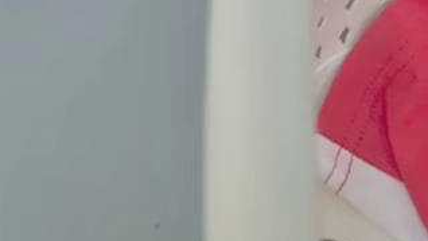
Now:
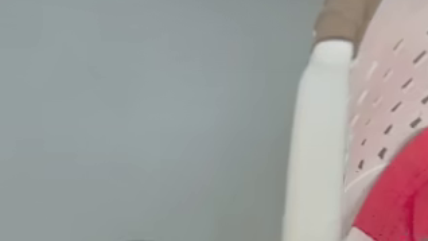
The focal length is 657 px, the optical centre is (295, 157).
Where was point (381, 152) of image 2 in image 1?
[343, 34]
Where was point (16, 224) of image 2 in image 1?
out of view
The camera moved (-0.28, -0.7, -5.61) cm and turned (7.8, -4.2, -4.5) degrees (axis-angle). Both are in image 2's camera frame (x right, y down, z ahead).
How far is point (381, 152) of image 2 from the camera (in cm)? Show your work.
Match in image 1: (343, 34)
Lens distortion: small
With the camera's turn undone = (343, 34) rotated by (-7.8, 4.2, 4.5) degrees = (397, 130)
Shift in y = 130 - 152 = -22 px
Pixels from centre = 130 - 157 = -27 px
Depth = (focal length · move down - pixels from centre · move ahead) / shift = (657 · (-0.7) - (-27) · (-5.61)) / (-22) = (-459.9 - 151.47) / (-22) = -611.37 / (-22) = 27.8 cm
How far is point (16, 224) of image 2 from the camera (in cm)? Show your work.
Match in image 1: out of view, so can't triangulate
Estimated depth ≈ 28.6 cm
